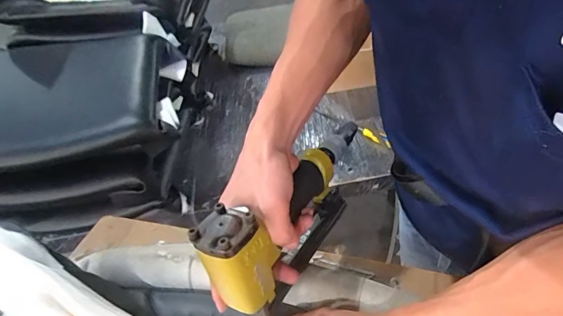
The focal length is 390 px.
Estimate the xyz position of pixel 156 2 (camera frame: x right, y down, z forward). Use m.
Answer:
(-0.316, -0.403, 1.121)

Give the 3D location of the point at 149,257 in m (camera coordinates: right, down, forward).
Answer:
(-0.147, 0.115, 0.473)

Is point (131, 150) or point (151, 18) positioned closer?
point (131, 150)

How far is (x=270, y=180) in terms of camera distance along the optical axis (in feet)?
1.14

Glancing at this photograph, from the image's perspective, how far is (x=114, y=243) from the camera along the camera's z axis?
59.1 cm

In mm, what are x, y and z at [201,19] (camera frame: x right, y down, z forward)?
(-264, -478, 1460)

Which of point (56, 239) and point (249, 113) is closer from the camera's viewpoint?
point (56, 239)

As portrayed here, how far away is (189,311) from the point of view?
1.433ft

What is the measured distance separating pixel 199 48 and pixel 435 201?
1238mm

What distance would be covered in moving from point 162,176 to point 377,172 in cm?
55.7

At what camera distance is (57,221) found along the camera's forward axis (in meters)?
0.98

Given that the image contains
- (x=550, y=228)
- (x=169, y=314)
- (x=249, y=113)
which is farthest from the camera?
(x=249, y=113)

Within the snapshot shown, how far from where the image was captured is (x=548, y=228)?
0.28 metres

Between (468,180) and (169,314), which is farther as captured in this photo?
(169,314)

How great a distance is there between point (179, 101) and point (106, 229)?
2.189 feet

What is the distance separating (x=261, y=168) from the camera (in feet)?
1.16

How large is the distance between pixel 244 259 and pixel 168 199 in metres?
0.74

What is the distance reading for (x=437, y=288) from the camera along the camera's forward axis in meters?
0.45

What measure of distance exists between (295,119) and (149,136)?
0.60 metres

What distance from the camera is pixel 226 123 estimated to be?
1.27 m

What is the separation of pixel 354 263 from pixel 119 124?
2.028 feet

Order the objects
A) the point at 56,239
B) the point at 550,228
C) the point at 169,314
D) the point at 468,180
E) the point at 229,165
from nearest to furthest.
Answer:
the point at 550,228
the point at 468,180
the point at 169,314
the point at 56,239
the point at 229,165

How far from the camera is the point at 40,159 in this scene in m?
0.84
